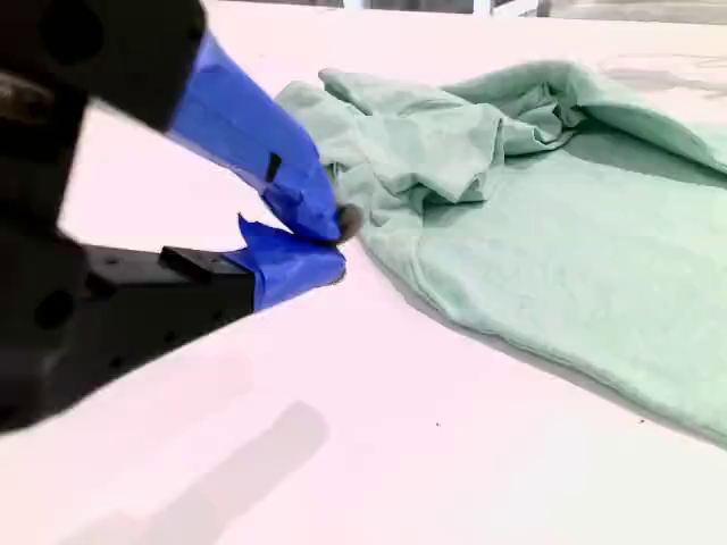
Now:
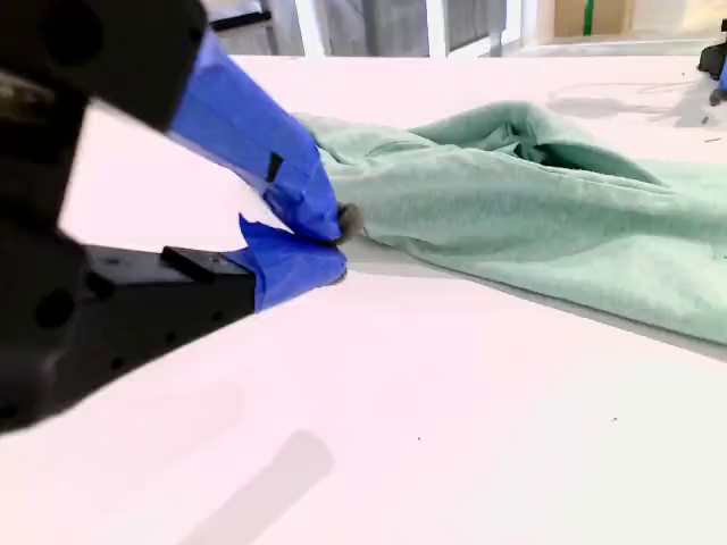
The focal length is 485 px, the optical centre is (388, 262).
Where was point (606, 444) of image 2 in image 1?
[630, 441]
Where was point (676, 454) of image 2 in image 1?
[704, 458]
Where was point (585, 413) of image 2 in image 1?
[611, 408]
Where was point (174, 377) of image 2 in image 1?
hidden
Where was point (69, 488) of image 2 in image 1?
[94, 443]
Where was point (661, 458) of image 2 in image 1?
[688, 460]
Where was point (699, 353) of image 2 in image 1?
out of view
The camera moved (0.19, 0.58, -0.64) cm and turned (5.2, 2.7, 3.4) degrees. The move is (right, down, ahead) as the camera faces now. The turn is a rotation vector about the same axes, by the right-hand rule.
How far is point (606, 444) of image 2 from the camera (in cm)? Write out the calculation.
Match in image 1: (630, 441)
Lens distortion: too large to triangulate
Estimated depth ≈ 14.0 cm
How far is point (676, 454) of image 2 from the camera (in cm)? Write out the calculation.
Match in image 1: (704, 458)
Lens distortion: too large to triangulate
Estimated depth ≈ 13.5 cm
